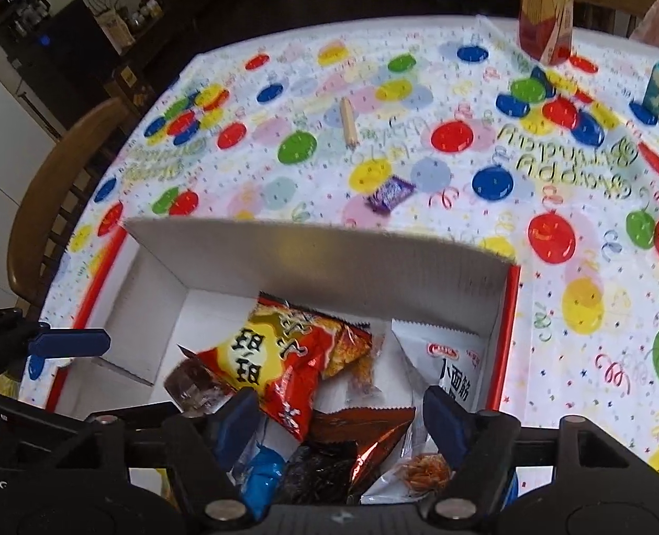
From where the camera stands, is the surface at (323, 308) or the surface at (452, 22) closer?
The surface at (323, 308)
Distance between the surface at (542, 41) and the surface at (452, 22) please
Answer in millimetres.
168 mm
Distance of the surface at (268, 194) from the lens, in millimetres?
393 mm
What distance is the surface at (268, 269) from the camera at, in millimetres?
276 mm
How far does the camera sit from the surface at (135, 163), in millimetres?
500 mm
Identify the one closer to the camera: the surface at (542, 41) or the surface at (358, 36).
The surface at (542, 41)
